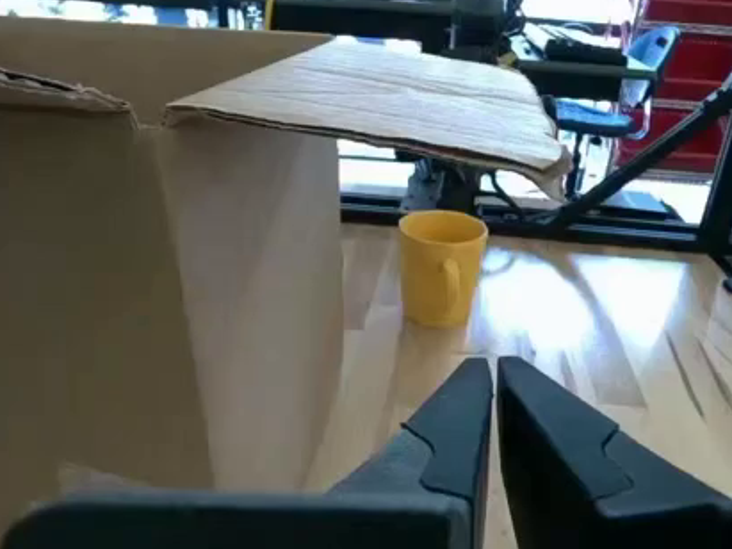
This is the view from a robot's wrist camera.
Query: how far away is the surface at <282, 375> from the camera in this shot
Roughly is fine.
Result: 337 mm
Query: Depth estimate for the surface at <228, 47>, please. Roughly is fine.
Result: 359 mm
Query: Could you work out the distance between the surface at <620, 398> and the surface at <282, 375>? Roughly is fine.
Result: 293 mm
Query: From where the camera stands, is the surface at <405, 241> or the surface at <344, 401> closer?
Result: the surface at <344, 401>
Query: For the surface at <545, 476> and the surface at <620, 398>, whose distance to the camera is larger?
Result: the surface at <620, 398>
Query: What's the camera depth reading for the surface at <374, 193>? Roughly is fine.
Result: 833 mm
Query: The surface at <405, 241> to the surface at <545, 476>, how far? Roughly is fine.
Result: 476 mm
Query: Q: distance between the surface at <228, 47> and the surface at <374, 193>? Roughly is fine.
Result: 484 mm
